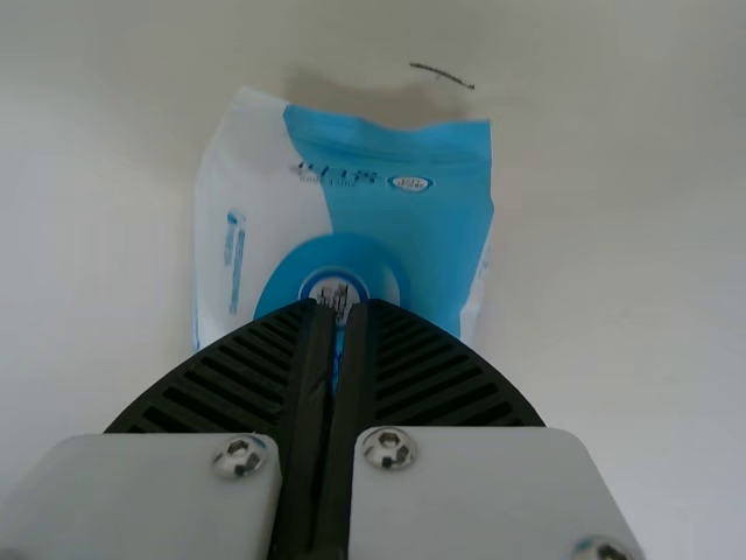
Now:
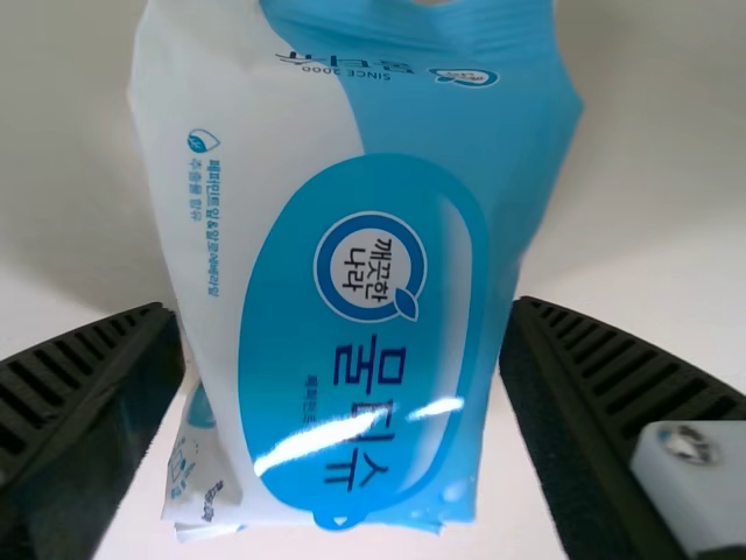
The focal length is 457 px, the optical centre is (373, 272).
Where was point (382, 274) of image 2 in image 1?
moved
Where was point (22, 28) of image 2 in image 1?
[580, 53]
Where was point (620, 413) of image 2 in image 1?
on the gripper
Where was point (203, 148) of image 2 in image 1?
moved
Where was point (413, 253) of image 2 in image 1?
moved
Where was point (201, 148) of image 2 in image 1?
moved
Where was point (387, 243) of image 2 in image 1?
moved
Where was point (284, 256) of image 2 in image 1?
moved
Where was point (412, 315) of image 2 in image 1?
out of view
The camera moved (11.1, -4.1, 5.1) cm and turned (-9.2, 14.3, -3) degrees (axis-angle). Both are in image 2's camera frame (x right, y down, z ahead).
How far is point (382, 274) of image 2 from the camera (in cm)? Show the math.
Match in image 1: it moved, so can't triangulate
Depth ≈ 8.8 cm
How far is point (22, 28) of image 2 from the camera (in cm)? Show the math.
Match in image 1: (580, 53)
Lens distortion: small
With the camera's turn undone = (580, 53) rotated by (9.2, -14.3, 3) degrees = (479, -13)
Disparity in x = 479 − 22 = 457 px
Pixels from centre = 479 − 373 = 106 px
Depth = (focal length × move right − pixels from centre × move ahead) / disparity = (457 × 11.1 − 106 × 5.1) / 457 = (5072.7 − 540.6) / 457 = 4532.1 / 457 = 9.9 cm
